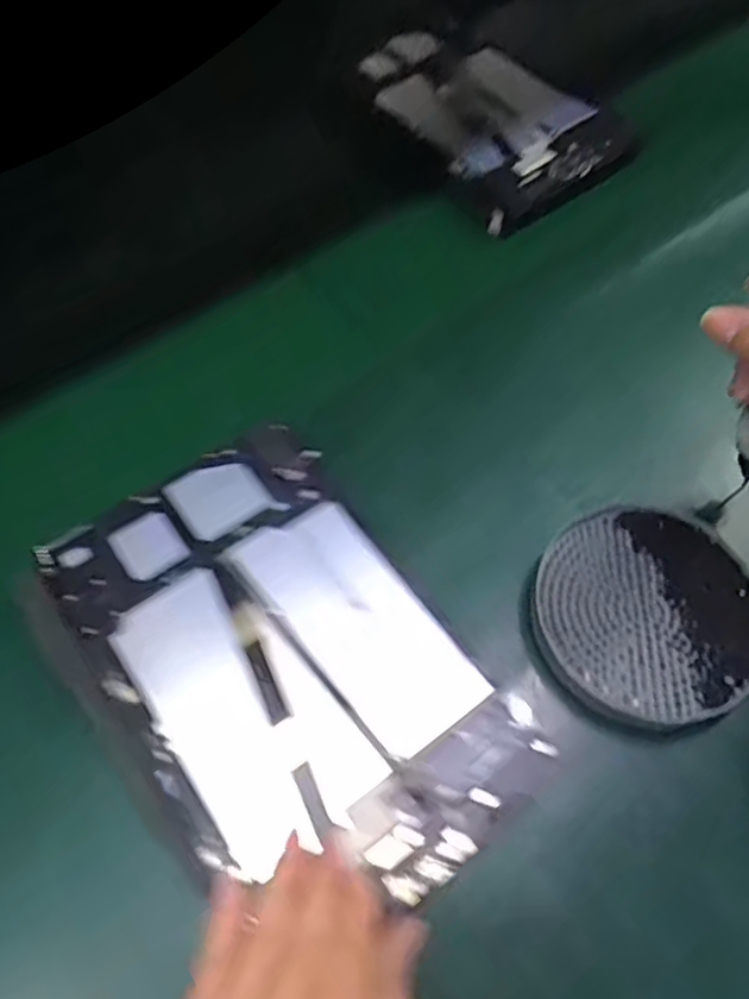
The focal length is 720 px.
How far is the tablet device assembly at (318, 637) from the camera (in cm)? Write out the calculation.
Edges: (116, 503), (431, 891)
Physical size ≈ 24.3 cm
Apparent size = sqrt((431 - 116)^2 + (891 - 503)^2) = 500 px
Depth = focal length * physical size / apparent size = 720 * 24.3 / 500 = 35.0 cm
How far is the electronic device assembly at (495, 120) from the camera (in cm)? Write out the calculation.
Edges: (412, 29), (573, 198)
Physical size ≈ 18.7 cm
Apparent size = sqrt((573 - 412)^2 + (198 - 29)^2) = 233 px
Depth = focal length * physical size / apparent size = 720 * 18.7 / 233 = 57.8 cm
